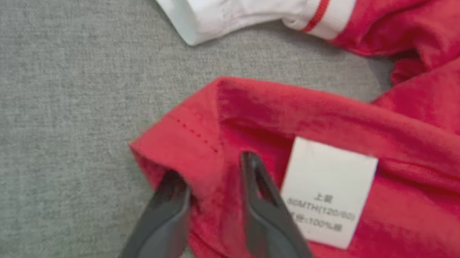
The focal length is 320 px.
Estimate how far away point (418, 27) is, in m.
0.12
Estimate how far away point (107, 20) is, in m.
0.12
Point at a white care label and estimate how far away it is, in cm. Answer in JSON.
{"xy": [327, 190], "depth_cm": 10.1}
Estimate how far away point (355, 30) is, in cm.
12.5
